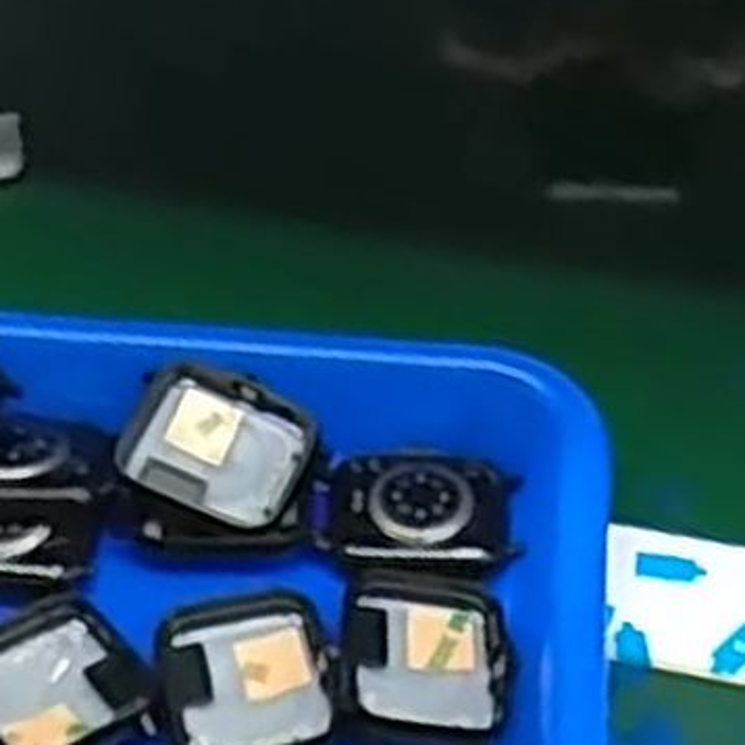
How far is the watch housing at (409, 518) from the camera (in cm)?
39.8
